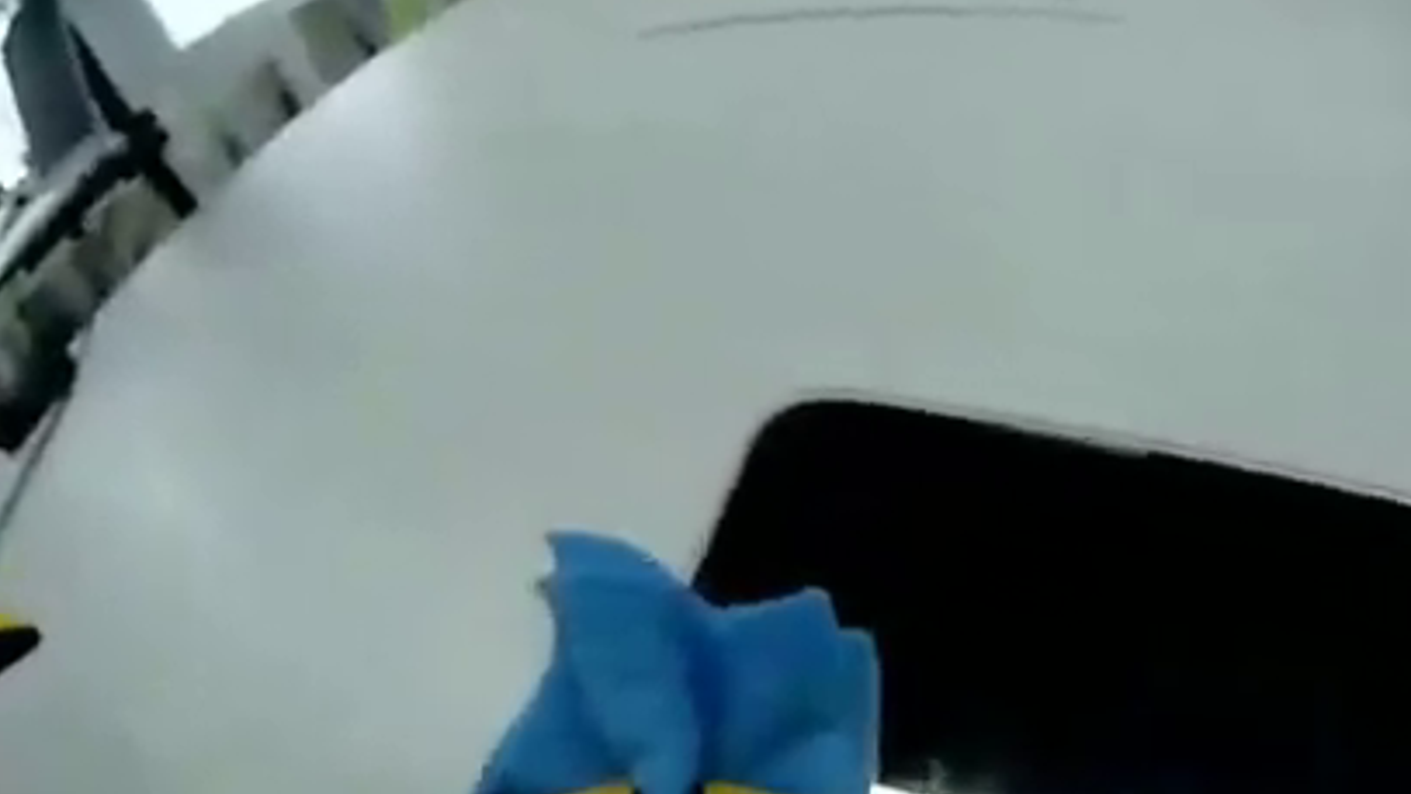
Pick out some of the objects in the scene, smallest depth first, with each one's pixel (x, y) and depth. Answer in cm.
- white office chair: [133, 220], 89.0 cm
- white office chair: [98, 254], 89.2 cm

